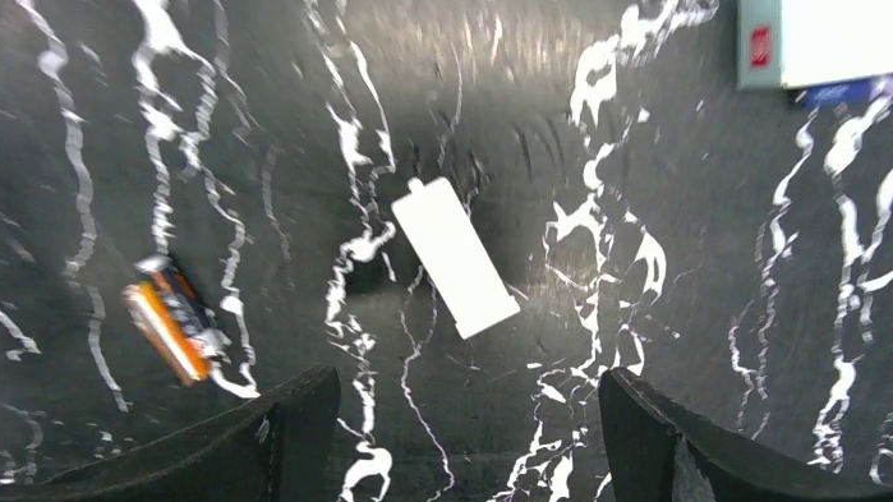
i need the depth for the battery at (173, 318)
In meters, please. Around 0.209 m.
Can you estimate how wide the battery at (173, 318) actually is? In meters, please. Around 0.024 m.
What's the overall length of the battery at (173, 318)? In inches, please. Around 1.9 in.
